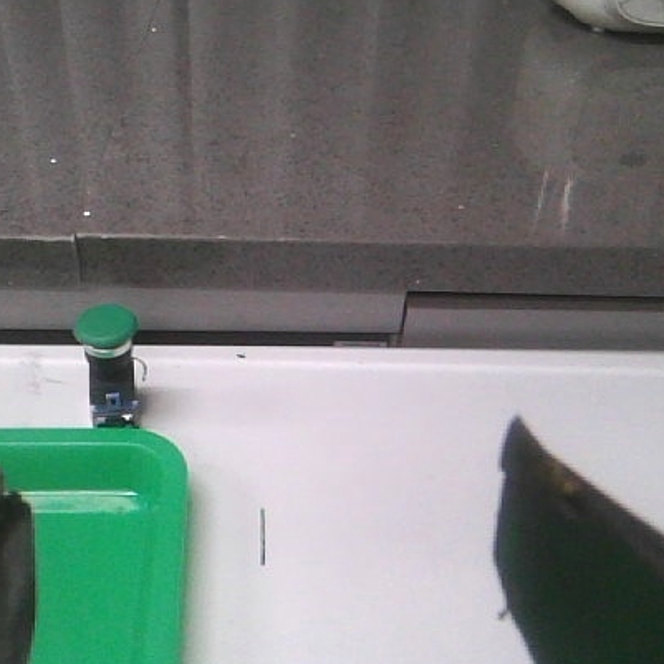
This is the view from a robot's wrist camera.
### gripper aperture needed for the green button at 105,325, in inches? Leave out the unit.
1.5

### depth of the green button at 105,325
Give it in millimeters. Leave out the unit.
492

